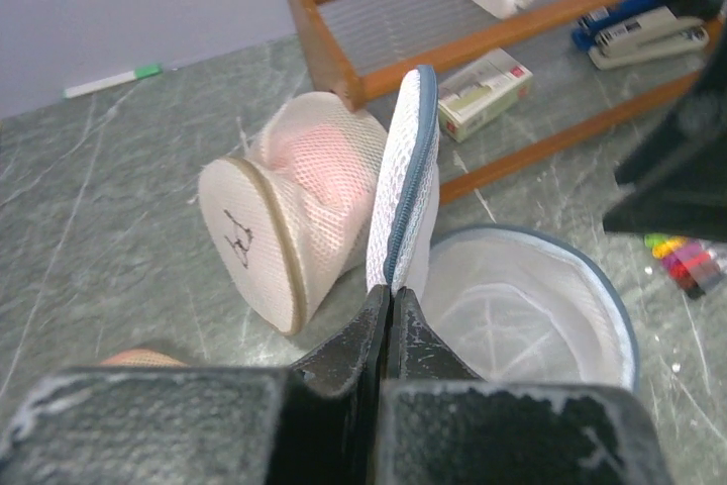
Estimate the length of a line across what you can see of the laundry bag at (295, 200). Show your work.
Actual size ≈ 19.3 cm
Opposite edges: (230, 273), (371, 116)
Size in the image = √((371 − 230)² + (273 − 116)²) = 211 px
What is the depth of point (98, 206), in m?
0.48
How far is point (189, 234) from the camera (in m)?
0.46
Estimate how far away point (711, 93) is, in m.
0.23
